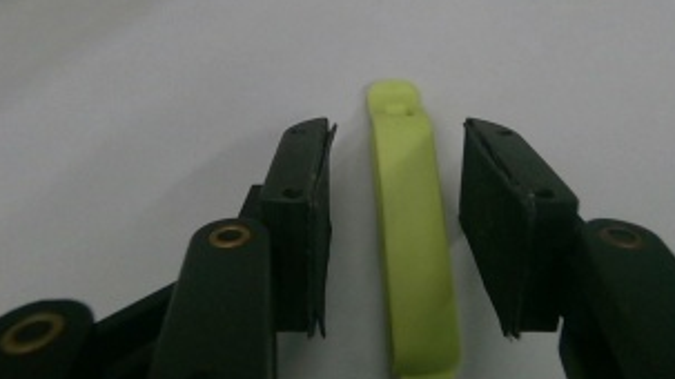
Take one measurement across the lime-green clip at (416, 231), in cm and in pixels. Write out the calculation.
Real span ~ 1.3 cm
Edges: (382, 235), (444, 229)
Apparent span = sqrt((444 - 382)**2 + (235 - 229)**2) = 62 px
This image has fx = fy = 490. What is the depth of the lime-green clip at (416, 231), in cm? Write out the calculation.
Depth = focal length * real span / apparent span = 490 * 1.3 / 62 = 10.3 cm
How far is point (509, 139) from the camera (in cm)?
8.6
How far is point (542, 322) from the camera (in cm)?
7.4
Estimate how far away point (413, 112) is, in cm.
11.5
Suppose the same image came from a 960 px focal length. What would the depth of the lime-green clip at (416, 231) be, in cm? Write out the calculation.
Depth = focal length * real span / apparent span = 960 * 1.3 / 62 = 20.1 cm
